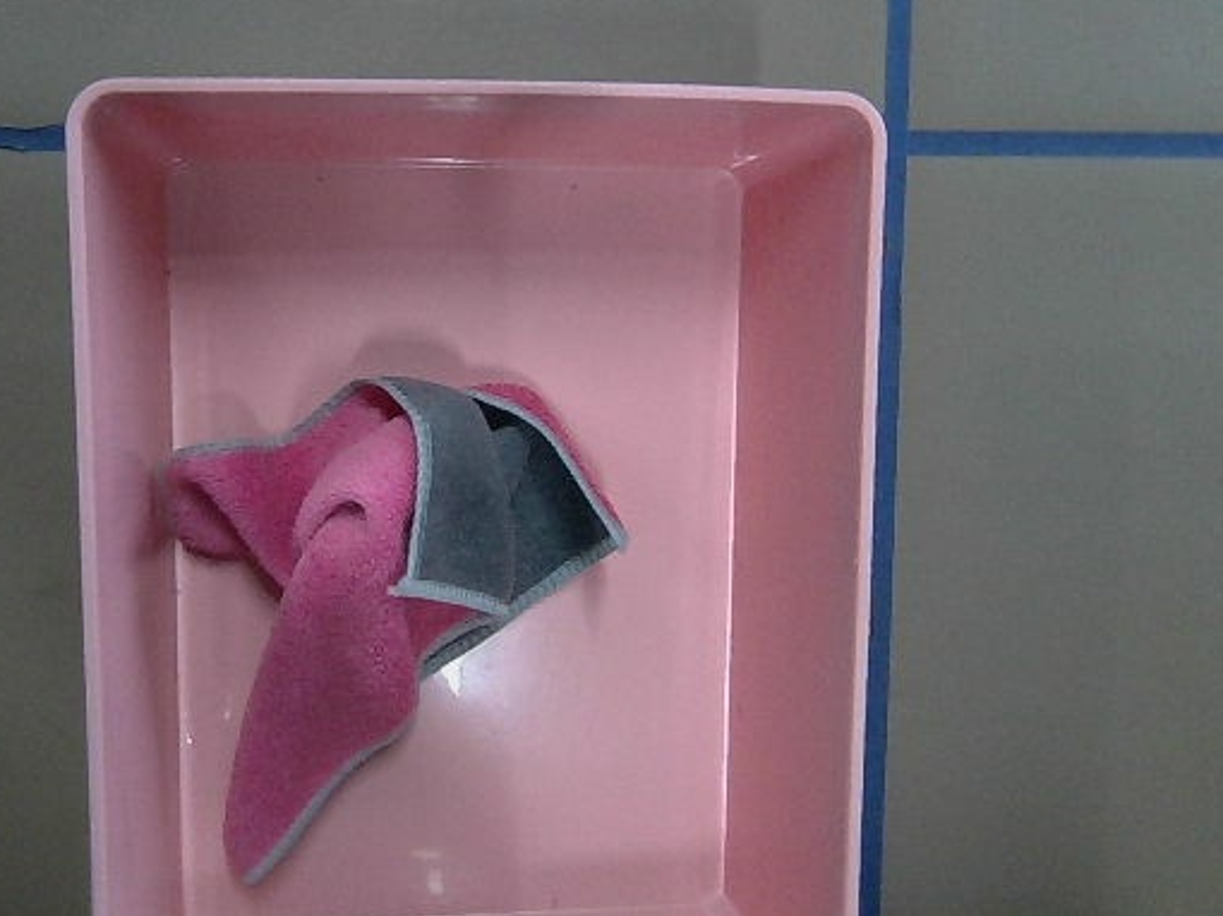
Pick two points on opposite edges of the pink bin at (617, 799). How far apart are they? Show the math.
Physical size ≈ 24.2 cm
Edge pixels: (82, 529), (869, 529)
Size in pixels = 869 - 82 = 787 px
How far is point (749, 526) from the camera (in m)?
0.44
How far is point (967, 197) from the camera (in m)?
0.45
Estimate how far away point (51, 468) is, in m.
0.42
